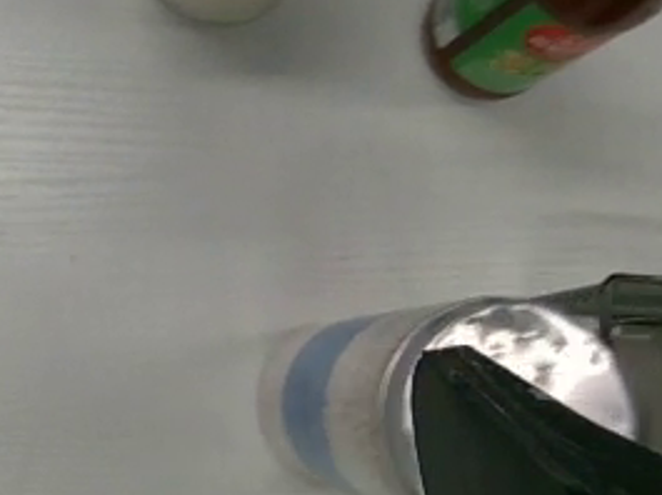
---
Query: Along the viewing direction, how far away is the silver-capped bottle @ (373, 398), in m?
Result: Roughly 0.233 metres from the viewpoint.
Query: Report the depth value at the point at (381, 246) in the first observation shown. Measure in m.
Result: Estimated at 0.378 metres.
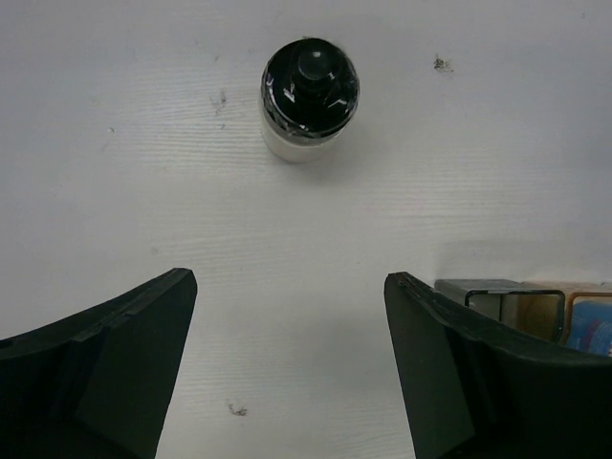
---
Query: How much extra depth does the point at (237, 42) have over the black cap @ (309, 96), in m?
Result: My estimate is 0.113 metres.
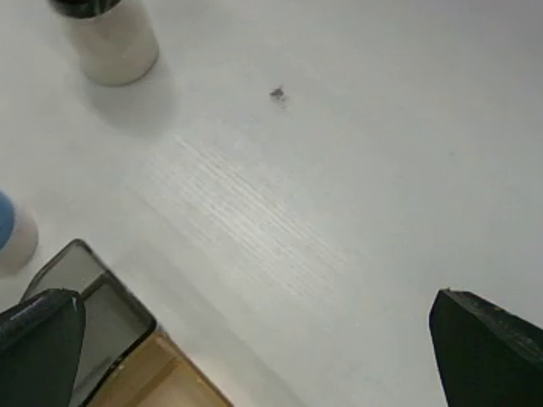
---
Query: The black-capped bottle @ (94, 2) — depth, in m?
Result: Roughly 0.406 metres from the viewpoint.
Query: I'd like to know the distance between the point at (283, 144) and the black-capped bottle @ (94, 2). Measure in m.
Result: My estimate is 0.168 metres.
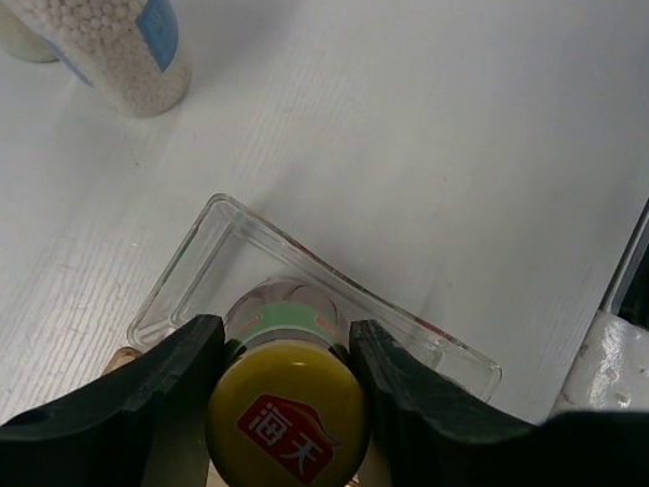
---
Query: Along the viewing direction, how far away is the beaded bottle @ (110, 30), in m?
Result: That's 0.189 metres.
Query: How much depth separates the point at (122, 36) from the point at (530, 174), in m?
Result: Just about 0.107 metres.
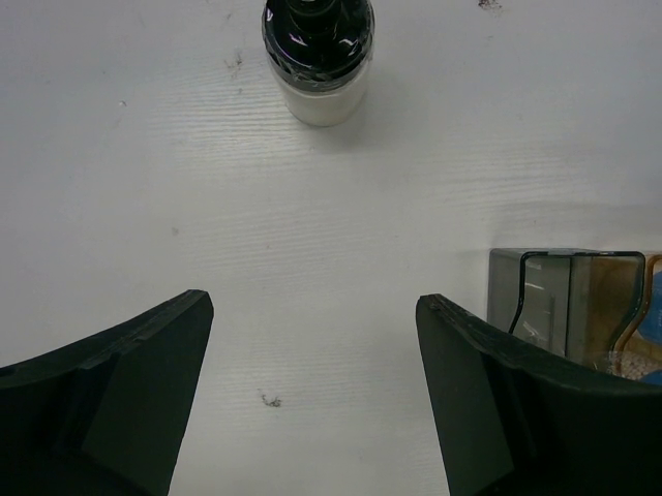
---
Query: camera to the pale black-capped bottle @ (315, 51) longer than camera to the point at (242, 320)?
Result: No
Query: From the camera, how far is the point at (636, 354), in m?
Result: 0.309 metres or so.
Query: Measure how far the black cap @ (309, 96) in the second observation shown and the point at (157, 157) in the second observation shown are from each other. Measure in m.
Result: About 0.169 metres apart.
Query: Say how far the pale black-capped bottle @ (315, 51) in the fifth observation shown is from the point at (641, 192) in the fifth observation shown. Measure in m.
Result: It's about 0.279 metres.
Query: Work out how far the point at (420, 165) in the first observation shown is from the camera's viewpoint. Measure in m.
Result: That's 0.387 metres.
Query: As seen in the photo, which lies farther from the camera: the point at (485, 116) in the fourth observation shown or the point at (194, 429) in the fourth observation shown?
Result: Looks like the point at (485, 116) in the fourth observation shown.
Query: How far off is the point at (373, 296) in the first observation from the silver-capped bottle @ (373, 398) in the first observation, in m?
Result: It's about 0.143 metres.
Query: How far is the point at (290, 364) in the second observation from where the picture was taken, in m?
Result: Maybe 0.332 metres.
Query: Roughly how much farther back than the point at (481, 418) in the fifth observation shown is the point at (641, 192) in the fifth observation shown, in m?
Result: Approximately 0.222 metres.
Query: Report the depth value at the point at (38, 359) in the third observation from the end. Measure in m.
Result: 0.121 metres from the camera.
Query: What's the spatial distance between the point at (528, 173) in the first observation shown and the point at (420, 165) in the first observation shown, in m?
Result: My estimate is 0.045 metres.
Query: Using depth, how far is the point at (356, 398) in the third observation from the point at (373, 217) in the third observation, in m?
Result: They're about 0.128 metres apart.
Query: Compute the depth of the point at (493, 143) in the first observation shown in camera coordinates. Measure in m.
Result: It's 0.397 metres away.
